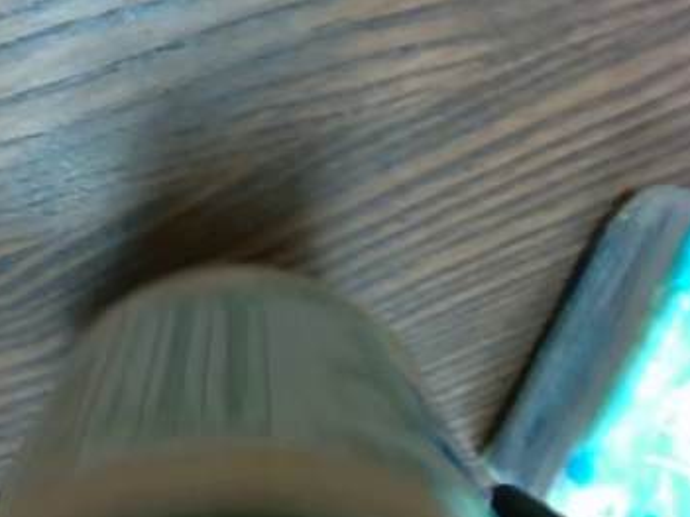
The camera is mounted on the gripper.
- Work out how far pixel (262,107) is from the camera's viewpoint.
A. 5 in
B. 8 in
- A
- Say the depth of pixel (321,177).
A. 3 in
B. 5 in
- B
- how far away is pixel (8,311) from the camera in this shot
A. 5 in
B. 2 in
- A
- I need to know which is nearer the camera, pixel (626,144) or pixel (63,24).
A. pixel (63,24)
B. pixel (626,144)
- A
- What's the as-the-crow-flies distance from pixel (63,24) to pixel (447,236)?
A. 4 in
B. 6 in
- A
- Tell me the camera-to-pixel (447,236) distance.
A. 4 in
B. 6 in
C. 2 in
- B
